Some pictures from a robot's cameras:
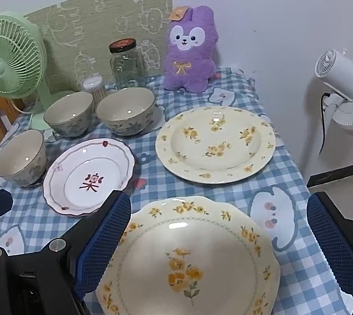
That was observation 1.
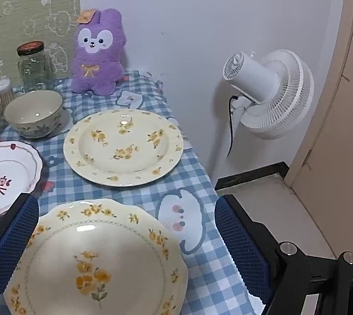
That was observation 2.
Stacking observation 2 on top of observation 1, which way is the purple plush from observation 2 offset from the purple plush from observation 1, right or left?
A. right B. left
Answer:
B.
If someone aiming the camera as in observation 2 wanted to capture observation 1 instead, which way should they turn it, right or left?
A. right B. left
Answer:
B.
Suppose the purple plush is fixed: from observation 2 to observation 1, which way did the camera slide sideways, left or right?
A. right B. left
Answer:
B.
